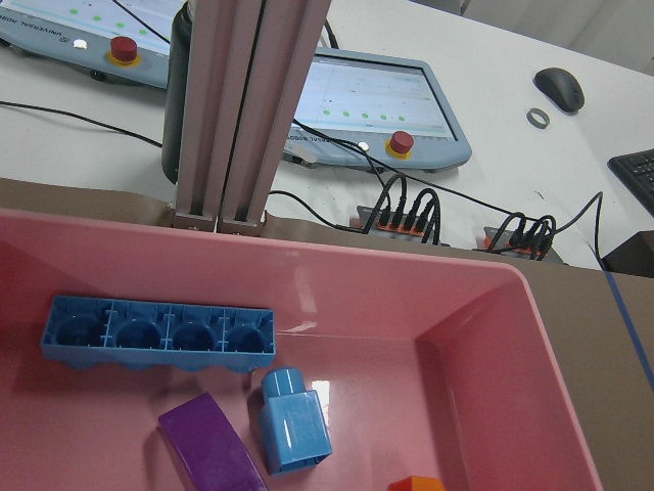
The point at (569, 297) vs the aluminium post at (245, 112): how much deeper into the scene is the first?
How much farther the point at (569, 297) is than the aluminium post at (245, 112) from the camera: 18.5 cm.
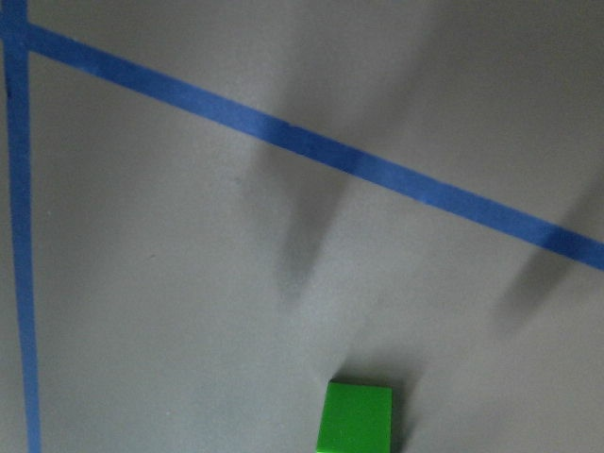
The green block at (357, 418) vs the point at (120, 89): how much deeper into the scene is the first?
How much farther the green block at (357, 418) is than the point at (120, 89) from the camera: 3.8 cm.
